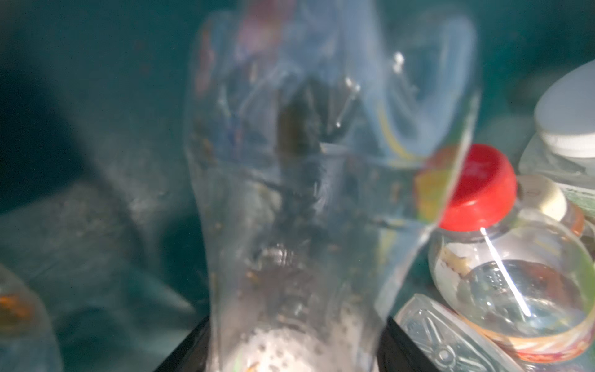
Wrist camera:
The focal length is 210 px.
[request] How far away from the viewer does point (540, 18) sit?
a. 202 mm b. 58 mm c. 376 mm d. 108 mm
[reply] d.
[request] Estimate the distance from the camera to point (501, 172).
a. 33 mm b. 70 mm
[reply] b.
[request] What distance separates point (180, 179) from the camera?
a. 37 mm b. 19 mm c. 9 mm d. 75 mm
[reply] d.
[request] From where this photo was taken, how far away is point (74, 173)?
a. 31 mm b. 65 mm
[reply] b.
[request] camera to point (181, 317) distance pls
a. 440 mm b. 43 mm c. 93 mm d. 202 mm
[reply] c.
[request] Is it the case that point (129, 130) lies farther from the camera than point (495, 128)?
a. Yes b. No
[reply] b.
